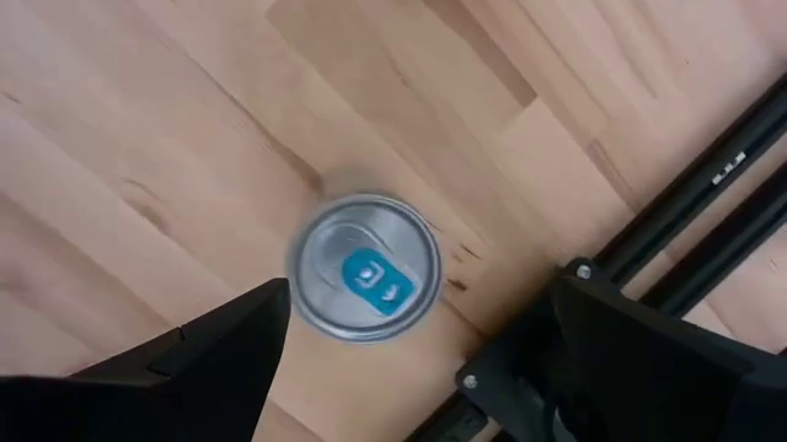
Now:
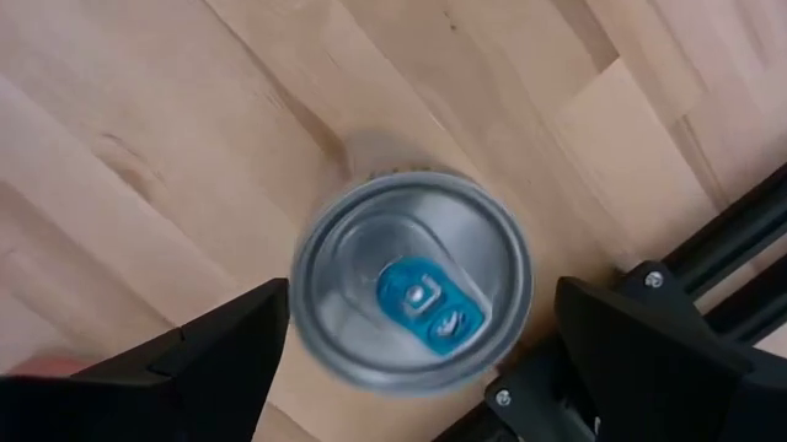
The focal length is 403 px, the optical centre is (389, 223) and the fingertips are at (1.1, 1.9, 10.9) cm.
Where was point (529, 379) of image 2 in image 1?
[492, 365]
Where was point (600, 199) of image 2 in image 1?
[536, 210]
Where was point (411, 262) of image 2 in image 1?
[362, 253]
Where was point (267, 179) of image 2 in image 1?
[260, 209]
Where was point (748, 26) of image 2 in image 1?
[635, 69]
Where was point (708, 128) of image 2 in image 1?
[616, 147]
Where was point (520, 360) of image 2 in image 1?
[482, 347]
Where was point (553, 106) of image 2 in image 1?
[490, 137]
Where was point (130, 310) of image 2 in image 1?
[142, 320]
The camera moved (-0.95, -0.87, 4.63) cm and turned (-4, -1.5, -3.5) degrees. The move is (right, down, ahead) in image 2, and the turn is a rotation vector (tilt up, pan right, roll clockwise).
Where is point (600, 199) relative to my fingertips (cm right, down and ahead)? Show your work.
In image 1: (536, 210)
Lens distortion: small
With the camera's turn undone = (536, 210) rotated by (4, 1.5, 3.5) degrees = (550, 191)
Disparity in x = 550 - 600 = -50 px
Pixels from centre = 550 - 389 = 161 px
Depth = (focal length * move right - pixels from centre * move ahead) / disparity = (403 * (-0.95) - 161 * 4.63) / (-50) = (-382.85 - 745.43) / (-50) = -1128.28 / (-50) = 22.6 cm
Right of the camera = (x - centre x) * depth / focal length = (600 - 389) * 22.6 / 403 = 11.8 cm
Down from the camera = (y - centre y) * depth / focal length = (199 - 223) * 22.6 / 403 = -1.3 cm
From the fingertips = (right, down, depth) - fingertips = (11.8, -1.3, 22.6) - (1.1, 1.9, 10.9) = (10.7, -3.2, 11.7) cm
Between the fingers? no
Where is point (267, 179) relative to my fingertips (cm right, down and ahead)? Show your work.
In image 1: (260, 209)
Lens distortion: small
With the camera's turn undone = (260, 209) rotated by (4, 1.5, 3.5) degrees = (273, 173)
Disparity in x = 273 - 267 = 6 px, too small to triangulate
Depth by eye ≈ 20.6 cm
Right of the camera = (x - centre x) * depth / focal length = (267 - 389) * 20.6 / 403 = -6.2 cm
Down from the camera = (y - centre y) * depth / focal length = (179 - 223) * 20.6 / 403 = -2.2 cm
From the fingertips = (right, down, depth) - fingertips = (-6.2, -2.2, 20.6) - (1.1, 1.9, 10.9) = (-7.3, -4.1, 9.7) cm
Between the fingers? no
